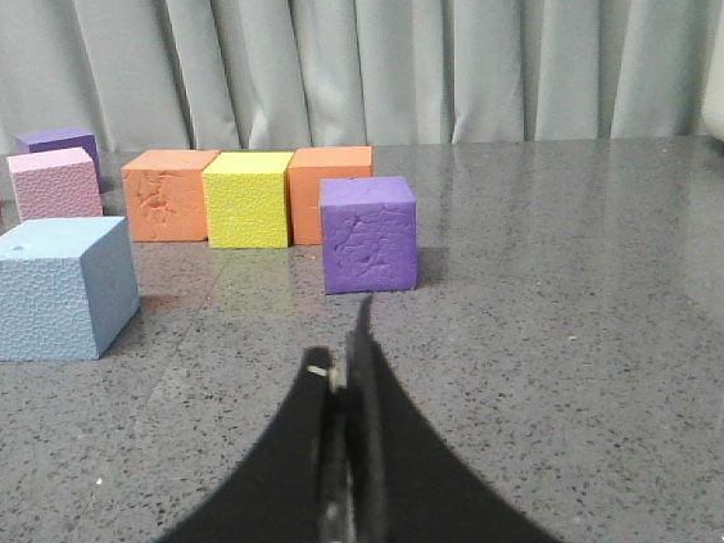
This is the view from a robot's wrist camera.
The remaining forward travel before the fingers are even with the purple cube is 257 mm.
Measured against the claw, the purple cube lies right.
